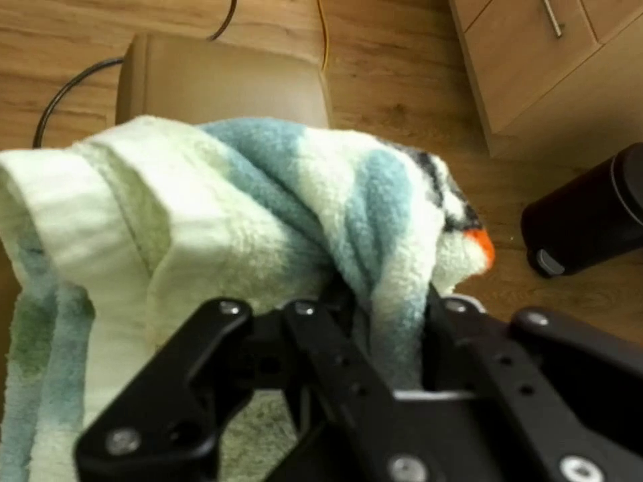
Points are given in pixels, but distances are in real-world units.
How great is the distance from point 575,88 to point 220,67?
3.493 ft

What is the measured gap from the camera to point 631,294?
4.383ft

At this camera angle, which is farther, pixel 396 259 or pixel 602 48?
pixel 602 48

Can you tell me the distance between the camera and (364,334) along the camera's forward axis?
0.145 meters

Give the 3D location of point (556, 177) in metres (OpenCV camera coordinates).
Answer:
(0.641, -0.173, 1.391)

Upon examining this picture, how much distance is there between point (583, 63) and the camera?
39.81 inches

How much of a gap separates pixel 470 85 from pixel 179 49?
1.302 meters

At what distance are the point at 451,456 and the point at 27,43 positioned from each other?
110.3 cm

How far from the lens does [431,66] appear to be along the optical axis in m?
1.360

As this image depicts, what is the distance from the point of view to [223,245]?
0.460 feet

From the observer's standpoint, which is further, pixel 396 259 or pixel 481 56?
pixel 481 56

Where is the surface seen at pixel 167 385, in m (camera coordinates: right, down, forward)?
(-0.030, 0.029, 0.095)

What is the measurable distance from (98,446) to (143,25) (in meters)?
1.136

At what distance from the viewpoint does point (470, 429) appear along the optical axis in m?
0.092

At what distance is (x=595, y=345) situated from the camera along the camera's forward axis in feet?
0.380

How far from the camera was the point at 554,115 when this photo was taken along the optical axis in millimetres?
1171

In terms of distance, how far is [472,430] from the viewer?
91 mm

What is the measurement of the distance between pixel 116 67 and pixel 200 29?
0.226 m

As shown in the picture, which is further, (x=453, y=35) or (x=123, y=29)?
(x=453, y=35)

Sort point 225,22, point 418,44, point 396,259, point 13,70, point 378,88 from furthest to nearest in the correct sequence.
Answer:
point 418,44 → point 378,88 → point 225,22 → point 13,70 → point 396,259

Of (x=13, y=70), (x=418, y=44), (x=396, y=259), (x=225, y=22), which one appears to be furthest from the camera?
(x=418, y=44)

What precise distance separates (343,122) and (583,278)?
72.6 cm

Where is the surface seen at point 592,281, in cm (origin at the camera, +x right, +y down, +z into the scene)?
(68.4, 10.3, 129.6)
